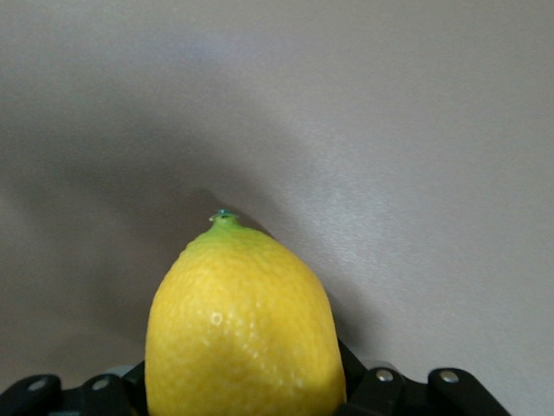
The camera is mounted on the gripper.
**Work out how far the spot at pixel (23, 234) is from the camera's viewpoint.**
Approx. 13.6 centimeters

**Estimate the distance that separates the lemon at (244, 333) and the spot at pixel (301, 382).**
Approx. 2.0 centimeters

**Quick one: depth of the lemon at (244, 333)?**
Approx. 9.2 centimeters

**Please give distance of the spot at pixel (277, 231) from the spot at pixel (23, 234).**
Approx. 9.9 centimeters

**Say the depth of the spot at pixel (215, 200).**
Approx. 13.9 centimeters

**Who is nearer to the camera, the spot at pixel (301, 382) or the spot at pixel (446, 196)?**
The spot at pixel (301, 382)

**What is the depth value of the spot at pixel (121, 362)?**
Approx. 14.2 centimeters

